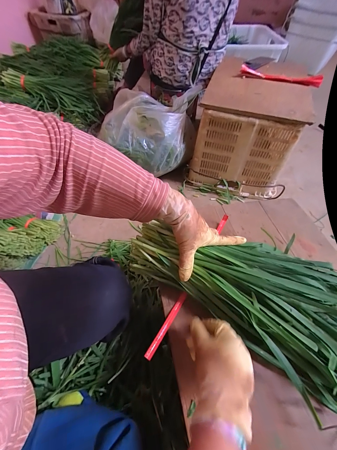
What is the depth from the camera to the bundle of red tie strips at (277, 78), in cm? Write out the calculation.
Opposite edges: (239, 70), (321, 82)
Physical size across the line of sight: about 37.2 cm
Apparent size = sqrt((321 - 239)^2 + (82 - 70)^2) = 83 px
Focal length: about 200 px
Depth = focal length * physical size / apparent size = 200 * 37.2 / 83 = 89.6 cm
